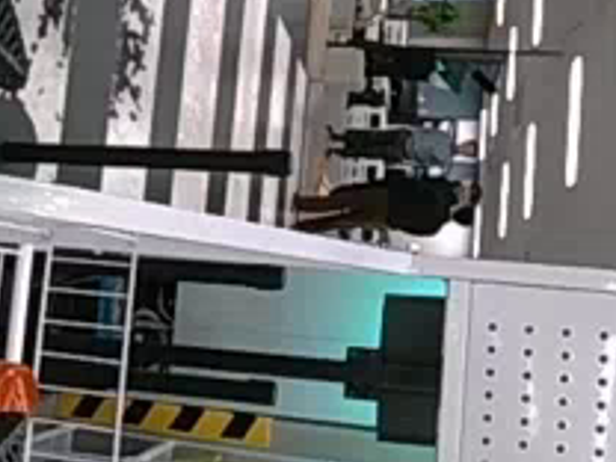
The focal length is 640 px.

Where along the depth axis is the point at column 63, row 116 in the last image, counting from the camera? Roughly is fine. Looks like 222cm.
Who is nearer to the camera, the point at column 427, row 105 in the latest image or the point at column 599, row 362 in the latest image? It looks like the point at column 599, row 362 in the latest image is nearer.
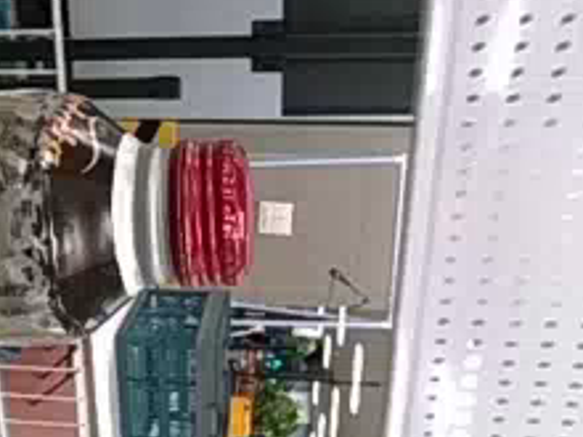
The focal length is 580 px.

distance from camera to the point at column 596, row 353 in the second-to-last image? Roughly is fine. The camera is 45cm from the point at column 596, row 353 in the second-to-last image.
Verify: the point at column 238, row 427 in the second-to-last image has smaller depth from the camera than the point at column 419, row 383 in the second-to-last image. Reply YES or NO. NO
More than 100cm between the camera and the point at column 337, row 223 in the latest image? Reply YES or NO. YES
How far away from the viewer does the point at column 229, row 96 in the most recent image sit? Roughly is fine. I'd say 205cm.
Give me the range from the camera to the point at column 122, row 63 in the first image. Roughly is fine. Its depth is about 264cm.
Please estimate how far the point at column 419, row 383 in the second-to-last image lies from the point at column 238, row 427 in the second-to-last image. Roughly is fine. Best guess: 99cm.
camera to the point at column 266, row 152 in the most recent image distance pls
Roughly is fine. Somewhere near 209cm.
